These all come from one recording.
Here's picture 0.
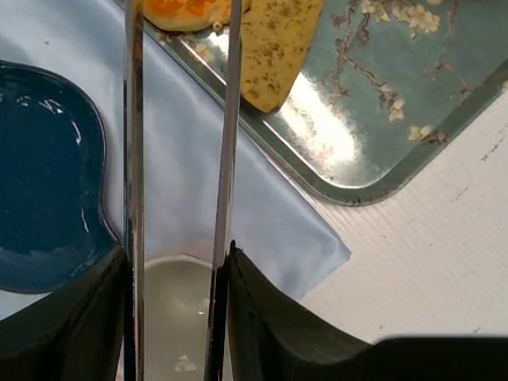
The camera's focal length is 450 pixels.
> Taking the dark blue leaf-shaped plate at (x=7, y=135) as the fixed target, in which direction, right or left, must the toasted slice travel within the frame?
left
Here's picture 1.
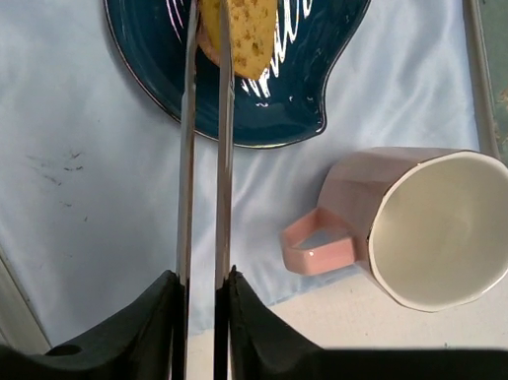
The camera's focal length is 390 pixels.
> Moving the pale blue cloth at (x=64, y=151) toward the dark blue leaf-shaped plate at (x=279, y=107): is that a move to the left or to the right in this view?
right
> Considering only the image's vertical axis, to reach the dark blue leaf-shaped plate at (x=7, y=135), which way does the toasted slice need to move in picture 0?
down
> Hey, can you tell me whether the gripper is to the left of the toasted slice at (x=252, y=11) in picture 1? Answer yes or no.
yes
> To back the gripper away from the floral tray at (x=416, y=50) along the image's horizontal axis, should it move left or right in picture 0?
left
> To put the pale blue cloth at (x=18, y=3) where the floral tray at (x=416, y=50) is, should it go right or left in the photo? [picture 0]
right
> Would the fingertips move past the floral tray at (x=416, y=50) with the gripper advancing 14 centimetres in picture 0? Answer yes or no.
no
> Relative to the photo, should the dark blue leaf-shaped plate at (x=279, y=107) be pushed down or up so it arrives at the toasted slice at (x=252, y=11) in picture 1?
up
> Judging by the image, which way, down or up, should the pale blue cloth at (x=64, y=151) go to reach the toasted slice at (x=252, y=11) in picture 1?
up
